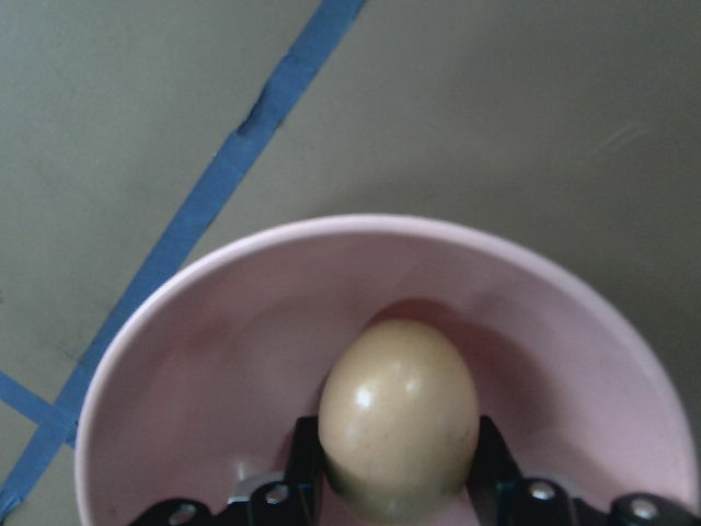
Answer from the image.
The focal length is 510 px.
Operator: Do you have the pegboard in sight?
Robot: nope
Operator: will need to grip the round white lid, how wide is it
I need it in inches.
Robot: I don't see any round white lid in this image.
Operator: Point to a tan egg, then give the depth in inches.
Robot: (x=399, y=416), 4.9 in
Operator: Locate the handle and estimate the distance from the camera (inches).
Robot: I can't find the handle in this picture.
